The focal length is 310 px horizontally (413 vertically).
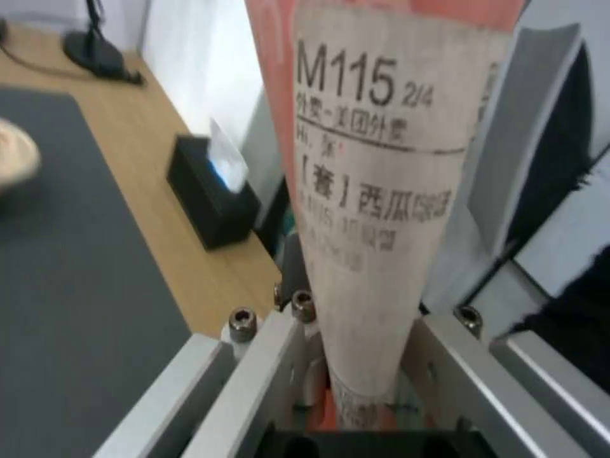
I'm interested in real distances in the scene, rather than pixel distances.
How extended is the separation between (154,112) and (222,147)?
262 millimetres

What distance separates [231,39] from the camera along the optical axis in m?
0.78

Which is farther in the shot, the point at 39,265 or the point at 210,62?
the point at 210,62

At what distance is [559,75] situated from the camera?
1.05 m

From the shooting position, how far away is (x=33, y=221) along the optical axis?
495 millimetres

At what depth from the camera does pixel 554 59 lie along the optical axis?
42.81 inches

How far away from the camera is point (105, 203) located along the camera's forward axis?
582 millimetres

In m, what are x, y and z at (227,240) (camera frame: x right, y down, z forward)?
(-0.171, 0.019, 0.687)

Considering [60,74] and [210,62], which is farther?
[210,62]

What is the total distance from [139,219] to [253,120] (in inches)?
13.10

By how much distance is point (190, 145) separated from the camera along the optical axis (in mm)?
689

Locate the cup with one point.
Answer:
[375, 191]

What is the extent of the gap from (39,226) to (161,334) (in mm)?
234

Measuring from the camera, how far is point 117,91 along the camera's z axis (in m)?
0.76

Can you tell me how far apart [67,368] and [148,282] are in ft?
0.50

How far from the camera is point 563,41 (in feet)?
3.50

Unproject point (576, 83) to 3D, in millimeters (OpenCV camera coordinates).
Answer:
(953, -384, 1081)

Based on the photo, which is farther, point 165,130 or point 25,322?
point 165,130
